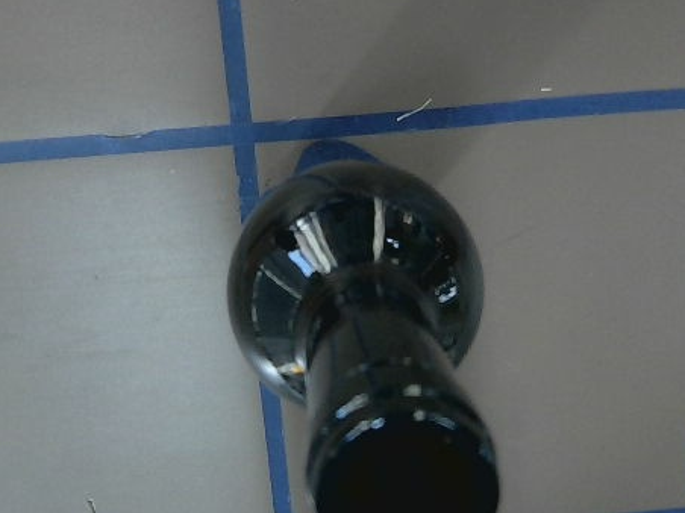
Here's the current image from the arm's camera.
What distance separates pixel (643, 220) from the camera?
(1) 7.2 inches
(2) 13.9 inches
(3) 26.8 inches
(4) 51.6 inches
2
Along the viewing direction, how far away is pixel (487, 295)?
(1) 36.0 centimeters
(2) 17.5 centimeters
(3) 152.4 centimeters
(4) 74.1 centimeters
1
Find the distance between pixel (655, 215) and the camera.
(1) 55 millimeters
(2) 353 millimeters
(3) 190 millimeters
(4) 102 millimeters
2
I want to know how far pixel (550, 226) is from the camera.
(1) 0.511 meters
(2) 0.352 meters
2
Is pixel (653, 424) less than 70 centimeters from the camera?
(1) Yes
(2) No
1
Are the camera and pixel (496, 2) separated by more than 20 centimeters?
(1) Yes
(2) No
1
